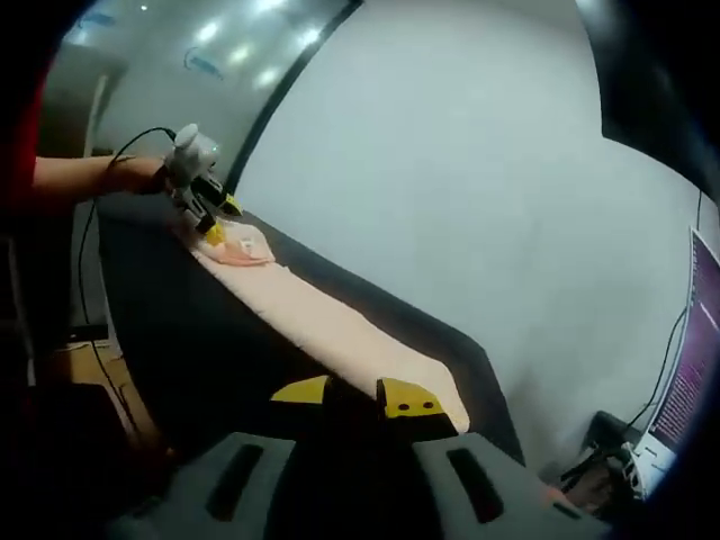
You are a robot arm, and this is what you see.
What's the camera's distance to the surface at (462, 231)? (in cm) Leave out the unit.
67.0
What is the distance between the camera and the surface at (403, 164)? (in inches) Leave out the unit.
28.8
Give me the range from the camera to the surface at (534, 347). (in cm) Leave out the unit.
57.2
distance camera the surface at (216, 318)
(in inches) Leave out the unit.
8.4
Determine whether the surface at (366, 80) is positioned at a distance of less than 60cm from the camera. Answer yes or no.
No
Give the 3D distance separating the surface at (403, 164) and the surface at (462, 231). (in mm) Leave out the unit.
294
